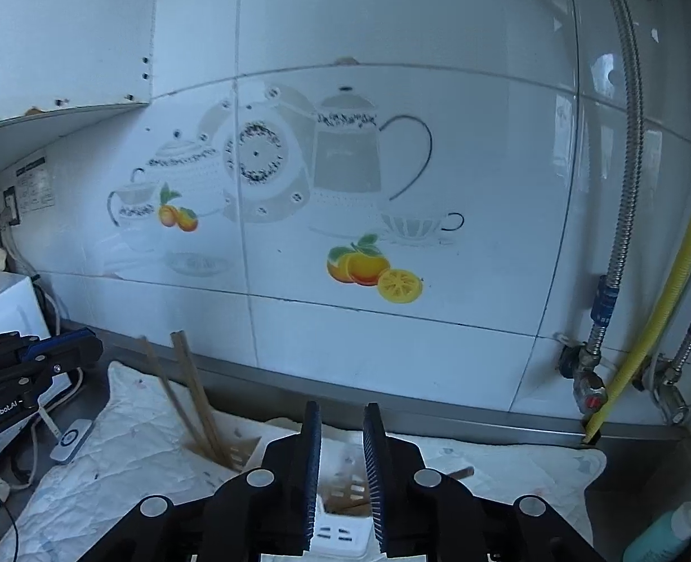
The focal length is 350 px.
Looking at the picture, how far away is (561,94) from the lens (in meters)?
0.24

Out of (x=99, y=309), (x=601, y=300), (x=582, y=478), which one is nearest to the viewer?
(x=601, y=300)

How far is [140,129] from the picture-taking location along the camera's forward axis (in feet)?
1.16

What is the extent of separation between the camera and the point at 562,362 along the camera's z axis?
1.051 feet

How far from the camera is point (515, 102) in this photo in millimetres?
253

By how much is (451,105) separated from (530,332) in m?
0.24

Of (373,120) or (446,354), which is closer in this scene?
(373,120)

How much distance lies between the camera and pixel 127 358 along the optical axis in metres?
0.49

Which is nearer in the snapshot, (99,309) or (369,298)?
(369,298)

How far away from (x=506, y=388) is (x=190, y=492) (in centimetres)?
42.3

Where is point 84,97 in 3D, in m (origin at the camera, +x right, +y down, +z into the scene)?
(-0.258, -0.198, 0.240)

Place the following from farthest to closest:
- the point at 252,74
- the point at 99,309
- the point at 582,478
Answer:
the point at 99,309, the point at 582,478, the point at 252,74

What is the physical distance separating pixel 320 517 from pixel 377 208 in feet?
0.96

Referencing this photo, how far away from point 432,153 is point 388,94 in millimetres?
67

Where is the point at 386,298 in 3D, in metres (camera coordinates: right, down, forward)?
(0.043, 0.018, 0.360)

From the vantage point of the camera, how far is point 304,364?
423mm

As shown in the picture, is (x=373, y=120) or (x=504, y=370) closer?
(x=373, y=120)

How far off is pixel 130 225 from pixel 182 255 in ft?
0.34

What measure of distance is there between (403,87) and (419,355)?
0.916ft

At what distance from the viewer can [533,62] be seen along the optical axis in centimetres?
23.3

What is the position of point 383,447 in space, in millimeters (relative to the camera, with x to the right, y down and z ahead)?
(11, 47, 90)

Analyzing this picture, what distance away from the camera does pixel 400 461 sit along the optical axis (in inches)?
3.38

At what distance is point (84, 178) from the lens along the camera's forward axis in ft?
1.32
